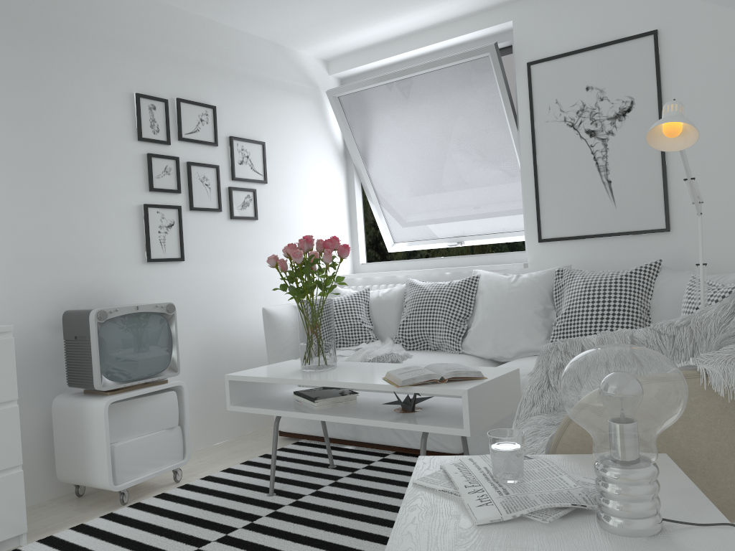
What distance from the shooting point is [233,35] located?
3920mm

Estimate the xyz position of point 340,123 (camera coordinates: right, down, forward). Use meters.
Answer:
(-0.19, -1.10, 4.61)

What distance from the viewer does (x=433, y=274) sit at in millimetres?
4231

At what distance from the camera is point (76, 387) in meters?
2.78

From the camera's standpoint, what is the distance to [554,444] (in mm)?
1421

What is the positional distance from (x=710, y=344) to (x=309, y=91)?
336 centimetres

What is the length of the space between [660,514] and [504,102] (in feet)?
10.9

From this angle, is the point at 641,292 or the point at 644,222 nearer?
the point at 641,292

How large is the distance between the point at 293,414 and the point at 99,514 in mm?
912

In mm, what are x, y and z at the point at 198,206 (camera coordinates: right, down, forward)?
(-962, -390, 3622)

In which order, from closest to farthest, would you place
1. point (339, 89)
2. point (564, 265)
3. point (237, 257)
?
point (564, 265), point (237, 257), point (339, 89)

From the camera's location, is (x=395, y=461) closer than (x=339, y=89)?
Yes

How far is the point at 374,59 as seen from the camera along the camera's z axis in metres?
4.43

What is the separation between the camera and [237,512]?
2.55 meters

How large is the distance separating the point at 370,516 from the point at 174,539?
0.72 meters

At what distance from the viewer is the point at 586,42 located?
11.8ft

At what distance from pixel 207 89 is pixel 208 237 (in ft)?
2.86

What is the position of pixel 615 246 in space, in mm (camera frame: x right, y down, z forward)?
(1381, -162, 3546)

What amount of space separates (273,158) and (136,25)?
3.75 ft

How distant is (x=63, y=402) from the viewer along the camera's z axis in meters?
2.77

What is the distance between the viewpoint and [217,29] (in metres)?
3.82

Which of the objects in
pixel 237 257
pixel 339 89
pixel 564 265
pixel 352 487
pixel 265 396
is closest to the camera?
pixel 352 487

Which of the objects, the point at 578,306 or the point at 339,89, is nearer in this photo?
the point at 578,306
